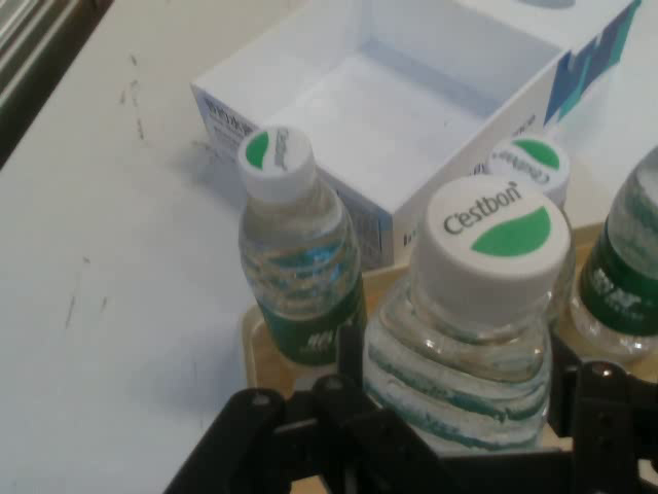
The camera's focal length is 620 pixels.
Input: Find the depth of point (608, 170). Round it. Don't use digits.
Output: Forty-eight centimetres
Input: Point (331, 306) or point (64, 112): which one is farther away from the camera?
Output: Point (64, 112)
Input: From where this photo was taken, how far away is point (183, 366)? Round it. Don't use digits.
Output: Forty-one centimetres
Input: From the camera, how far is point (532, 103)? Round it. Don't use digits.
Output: Forty-four centimetres
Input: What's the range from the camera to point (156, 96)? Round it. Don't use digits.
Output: Fifty-seven centimetres
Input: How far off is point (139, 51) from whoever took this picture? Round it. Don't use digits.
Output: Sixty-two centimetres
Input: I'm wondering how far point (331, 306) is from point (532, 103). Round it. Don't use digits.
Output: Twenty-four centimetres
